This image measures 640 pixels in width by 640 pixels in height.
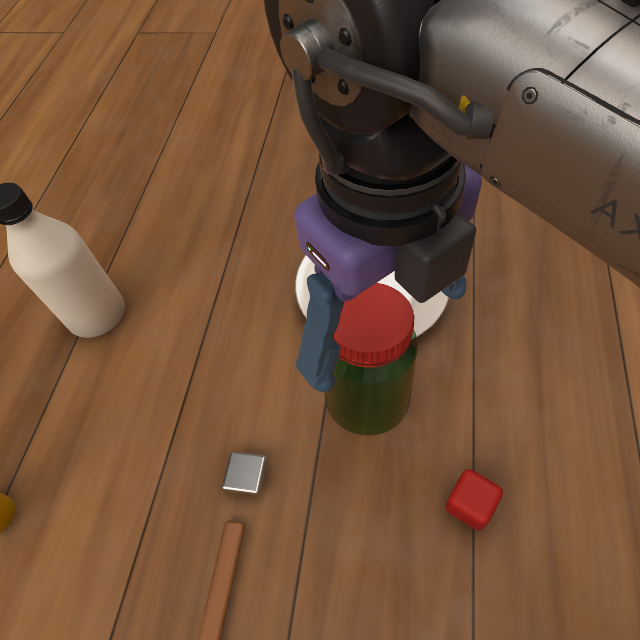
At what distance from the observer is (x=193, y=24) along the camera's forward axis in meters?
0.905

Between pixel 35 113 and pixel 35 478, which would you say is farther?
pixel 35 113

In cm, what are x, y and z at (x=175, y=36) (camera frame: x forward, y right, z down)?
(88.9, -24.3, -47.7)

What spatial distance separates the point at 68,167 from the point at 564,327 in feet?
2.176

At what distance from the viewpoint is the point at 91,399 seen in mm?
535

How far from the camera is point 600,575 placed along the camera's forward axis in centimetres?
41.4

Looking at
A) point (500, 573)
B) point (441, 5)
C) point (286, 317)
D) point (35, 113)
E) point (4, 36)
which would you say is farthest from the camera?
point (4, 36)

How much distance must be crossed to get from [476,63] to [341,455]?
392mm

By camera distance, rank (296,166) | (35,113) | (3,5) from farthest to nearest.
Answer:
(3,5), (35,113), (296,166)

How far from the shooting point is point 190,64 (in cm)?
84.0

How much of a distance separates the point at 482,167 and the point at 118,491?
1.458 feet

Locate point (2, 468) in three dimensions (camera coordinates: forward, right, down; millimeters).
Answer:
(503, -302, 141)

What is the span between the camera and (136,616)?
1.397 feet

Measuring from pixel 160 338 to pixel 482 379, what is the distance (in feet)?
1.099

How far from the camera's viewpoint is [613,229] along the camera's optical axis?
14.1cm

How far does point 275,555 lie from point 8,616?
0.733 ft

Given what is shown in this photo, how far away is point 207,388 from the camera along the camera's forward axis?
530 mm

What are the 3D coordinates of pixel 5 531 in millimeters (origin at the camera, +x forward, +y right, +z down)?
(471, -280, 188)

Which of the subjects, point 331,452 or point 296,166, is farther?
point 296,166

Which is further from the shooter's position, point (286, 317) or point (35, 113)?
point (35, 113)

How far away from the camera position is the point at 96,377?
54.8 cm

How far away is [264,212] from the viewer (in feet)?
2.145

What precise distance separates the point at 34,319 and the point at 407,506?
45.0 cm
